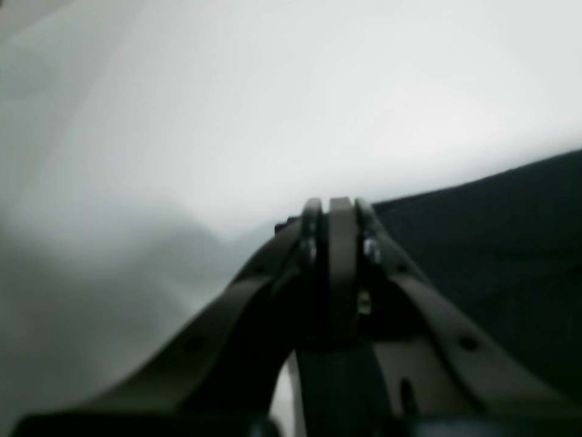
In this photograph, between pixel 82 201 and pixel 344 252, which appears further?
pixel 82 201

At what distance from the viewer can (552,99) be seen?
0.193 m

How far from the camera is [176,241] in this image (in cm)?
26.1

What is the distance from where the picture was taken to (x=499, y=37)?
0.686 ft

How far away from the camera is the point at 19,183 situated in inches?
12.25

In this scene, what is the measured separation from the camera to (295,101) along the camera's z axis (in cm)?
24.6

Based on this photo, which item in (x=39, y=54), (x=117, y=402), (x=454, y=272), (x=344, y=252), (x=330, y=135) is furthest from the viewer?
(x=39, y=54)

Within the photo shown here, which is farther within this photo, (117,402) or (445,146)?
(445,146)

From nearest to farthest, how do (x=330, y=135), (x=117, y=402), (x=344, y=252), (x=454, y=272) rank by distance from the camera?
(x=117, y=402)
(x=344, y=252)
(x=454, y=272)
(x=330, y=135)

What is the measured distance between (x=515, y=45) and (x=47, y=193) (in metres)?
0.378

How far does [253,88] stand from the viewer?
257mm

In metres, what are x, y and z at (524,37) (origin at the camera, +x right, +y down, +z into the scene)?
(0.158, -0.122, 0.204)

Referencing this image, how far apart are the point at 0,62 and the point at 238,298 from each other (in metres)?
0.404

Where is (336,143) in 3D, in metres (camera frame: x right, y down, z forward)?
(0.033, -0.053, 0.234)

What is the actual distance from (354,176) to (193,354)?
184mm

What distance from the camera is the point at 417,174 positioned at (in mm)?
215

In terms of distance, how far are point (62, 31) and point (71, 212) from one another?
168 mm

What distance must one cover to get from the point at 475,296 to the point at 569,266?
5.4 cm

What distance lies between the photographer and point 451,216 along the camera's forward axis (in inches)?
6.86

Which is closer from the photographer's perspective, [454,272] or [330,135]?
[454,272]

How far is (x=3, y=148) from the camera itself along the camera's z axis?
0.323 m

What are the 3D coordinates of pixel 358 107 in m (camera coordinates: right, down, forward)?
(0.049, -0.079, 0.232)

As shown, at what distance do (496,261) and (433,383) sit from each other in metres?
0.135
